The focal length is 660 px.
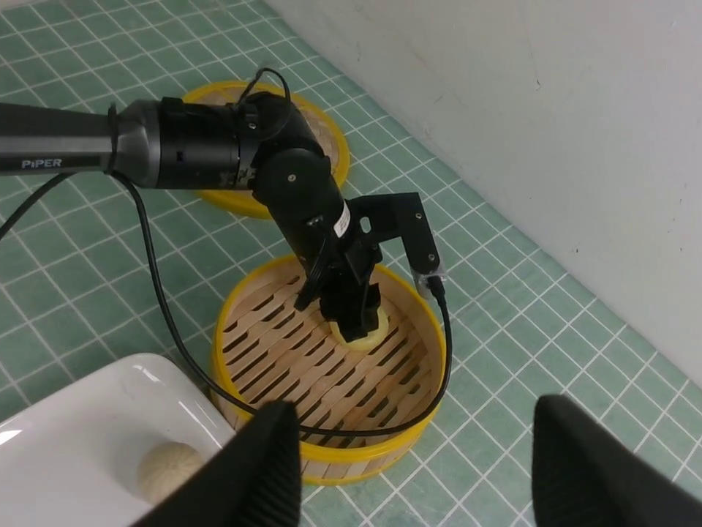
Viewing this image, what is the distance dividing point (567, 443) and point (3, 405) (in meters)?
0.605

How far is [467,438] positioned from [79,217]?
47.6cm

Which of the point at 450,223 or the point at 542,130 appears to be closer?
the point at 542,130

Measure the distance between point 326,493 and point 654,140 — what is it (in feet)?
1.634

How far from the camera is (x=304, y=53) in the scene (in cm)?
103.9

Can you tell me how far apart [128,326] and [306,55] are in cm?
55.2

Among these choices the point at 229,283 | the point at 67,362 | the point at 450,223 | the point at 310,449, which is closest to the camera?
the point at 310,449

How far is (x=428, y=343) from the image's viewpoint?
680 mm

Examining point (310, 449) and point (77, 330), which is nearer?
point (310, 449)

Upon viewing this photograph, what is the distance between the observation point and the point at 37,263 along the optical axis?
690 millimetres

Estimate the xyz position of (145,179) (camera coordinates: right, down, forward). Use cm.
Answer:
(-12.6, -5.1, 41.9)

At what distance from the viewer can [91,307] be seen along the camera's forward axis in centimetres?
67.3

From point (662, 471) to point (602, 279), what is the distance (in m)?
0.244

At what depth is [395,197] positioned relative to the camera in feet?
1.818

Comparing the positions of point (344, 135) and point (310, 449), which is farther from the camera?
point (344, 135)

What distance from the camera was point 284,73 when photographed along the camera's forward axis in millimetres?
996

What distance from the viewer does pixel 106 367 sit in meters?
0.602

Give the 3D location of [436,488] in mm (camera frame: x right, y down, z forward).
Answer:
(82, 217, 633)

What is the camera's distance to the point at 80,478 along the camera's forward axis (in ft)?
1.831

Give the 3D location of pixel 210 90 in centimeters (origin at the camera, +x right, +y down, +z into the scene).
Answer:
(-18.4, -22.8, 89.4)

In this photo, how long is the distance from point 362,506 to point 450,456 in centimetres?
10.7

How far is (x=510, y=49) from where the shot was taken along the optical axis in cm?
78.6

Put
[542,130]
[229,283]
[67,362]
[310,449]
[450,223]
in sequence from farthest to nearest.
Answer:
[450,223] > [542,130] > [229,283] > [67,362] > [310,449]
